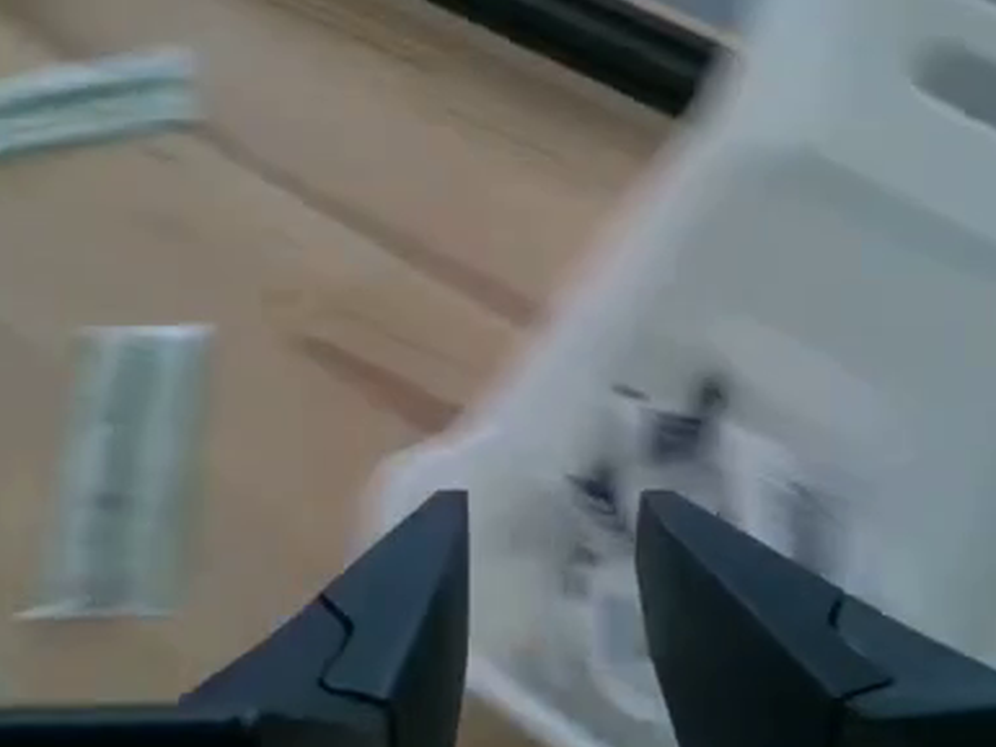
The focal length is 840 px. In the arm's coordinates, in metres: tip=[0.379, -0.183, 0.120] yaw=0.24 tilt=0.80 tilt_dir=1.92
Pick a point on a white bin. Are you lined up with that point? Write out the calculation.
White bin: pixel (986, 355)
Where the gripper would land if lowered straight down: (574, 645)
Gap right in the image ≈ 0.121 m
Gap up in the image ≈ 0.079 m
Image right, in the arm's axes = (cos(yaw), sin(yaw)) = (cos(0.24), sin(0.24)) = (0.971, 0.238)
Image up, in the arm's axes = (-sin(yaw), cos(yaw)) = (-0.238, 0.971)
Move = gap right × image right + gap up × image up = 0.121 × (0.971, 0.238) + 0.079 × (-0.238, 0.971) = (0.099, 0.106) m
Target = tip + move = (0.379, -0.183) + (0.099, 0.106) = (0.478, -0.077) m
Distance to move = √(0.099² + 0.106²) = 0.145 m
Lined up (within 0.02 m)? 0.145 ≥ 0.02, so no
